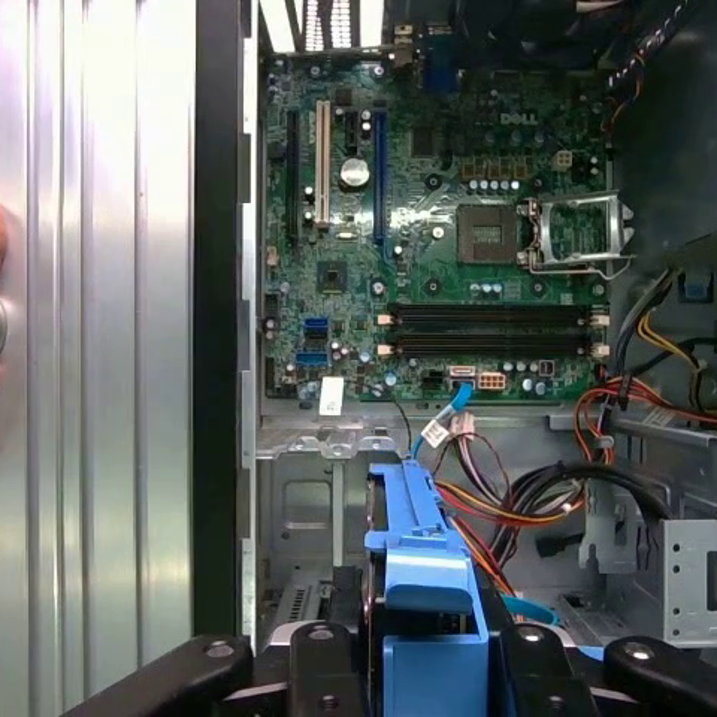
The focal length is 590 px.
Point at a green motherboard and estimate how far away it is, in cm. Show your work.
Position in the image: (407, 172)
Edges: (433, 399), (435, 72)
Span in the image = sqrt((435 - 433)^2 + (399 - 72)^2) = 327 px
Real span ≈ 23.0 cm
Depth = focal length * real span / span in the image = 590 * 23.0 / 327 = 41.5 cm
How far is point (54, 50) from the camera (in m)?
0.432
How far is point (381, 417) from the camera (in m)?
0.422
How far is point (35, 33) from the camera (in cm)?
43.2
